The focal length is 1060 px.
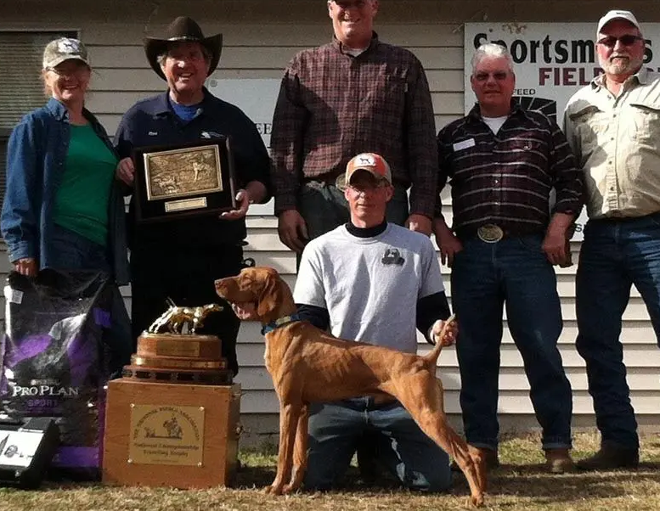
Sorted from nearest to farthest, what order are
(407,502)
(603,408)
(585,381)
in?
(407,502) → (603,408) → (585,381)

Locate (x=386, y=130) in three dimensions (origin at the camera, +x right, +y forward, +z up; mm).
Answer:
(247, 4607, 544)

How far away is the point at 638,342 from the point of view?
6.69 metres

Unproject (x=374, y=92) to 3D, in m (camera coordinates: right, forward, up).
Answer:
(0.19, 4.61, 0.71)

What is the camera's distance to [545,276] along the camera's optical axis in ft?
15.5

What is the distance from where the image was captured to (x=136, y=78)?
681 cm

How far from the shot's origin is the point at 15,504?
13.1 feet

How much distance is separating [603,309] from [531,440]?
1.58m

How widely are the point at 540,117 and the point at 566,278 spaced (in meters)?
2.11

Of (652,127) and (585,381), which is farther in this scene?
(585,381)

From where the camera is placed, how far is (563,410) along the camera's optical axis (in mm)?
4754

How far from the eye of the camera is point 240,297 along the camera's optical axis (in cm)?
417

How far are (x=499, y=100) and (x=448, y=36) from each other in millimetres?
2131

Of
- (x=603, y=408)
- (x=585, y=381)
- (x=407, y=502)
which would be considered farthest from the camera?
(x=585, y=381)

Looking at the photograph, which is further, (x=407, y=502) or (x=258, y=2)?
(x=258, y=2)

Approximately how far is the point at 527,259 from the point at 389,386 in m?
1.02

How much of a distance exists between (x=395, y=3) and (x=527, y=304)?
2825 mm

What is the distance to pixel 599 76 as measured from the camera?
16.2 ft

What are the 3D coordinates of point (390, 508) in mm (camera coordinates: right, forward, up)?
(226, 3991, -945)

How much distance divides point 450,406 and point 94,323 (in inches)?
112

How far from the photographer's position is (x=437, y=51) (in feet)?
22.2

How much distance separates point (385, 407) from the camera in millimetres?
4428
